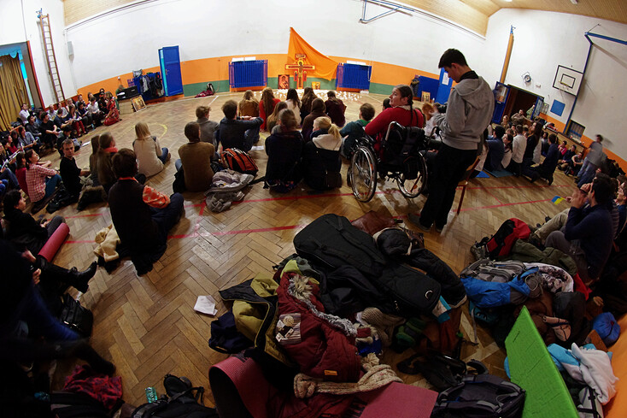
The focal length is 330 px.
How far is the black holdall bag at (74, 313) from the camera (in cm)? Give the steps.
Edges: (64, 294), (89, 337)
Actual size ~ 37.8 cm
Size in the image = sqrt((89 - 64)**2 + (337 - 294)**2) = 50 px
Depth = focal length * actual size / size in the image = 330 * 37.8 / 50 = 249.5 cm
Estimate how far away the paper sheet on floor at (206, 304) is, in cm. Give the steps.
Edges: (193, 309), (217, 309)
Actual size ~ 19.8 cm
Size in the image = 217 - 193 = 24 px
Depth = focal length * actual size / size in the image = 330 * 19.8 / 24 = 272.2 cm
